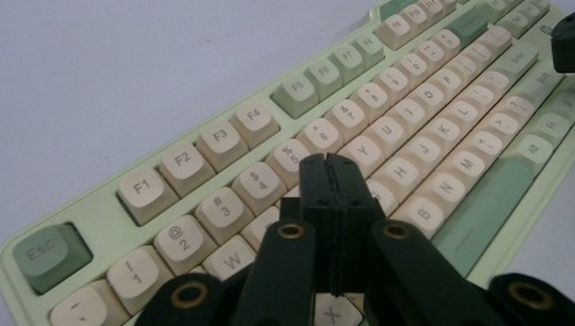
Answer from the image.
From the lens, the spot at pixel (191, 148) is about 13.6 cm away.
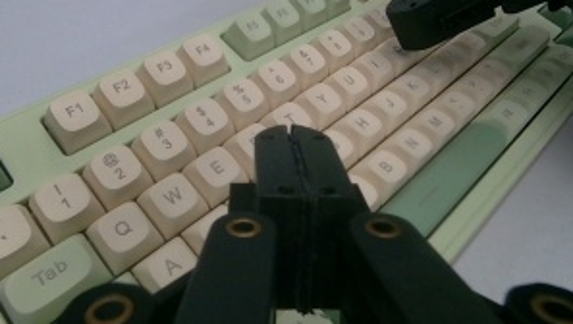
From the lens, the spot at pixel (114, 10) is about 22.9 cm away.
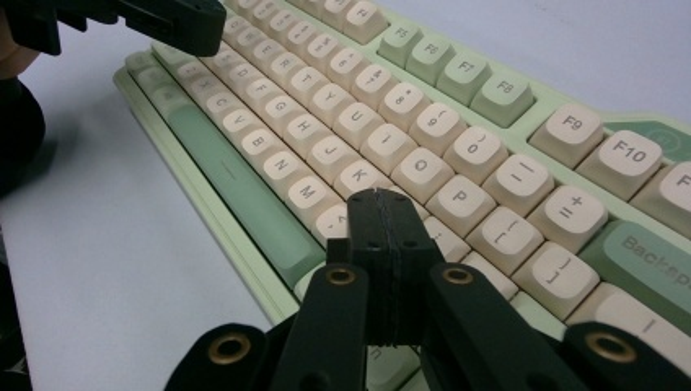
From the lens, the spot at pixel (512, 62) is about 19.6 cm away.
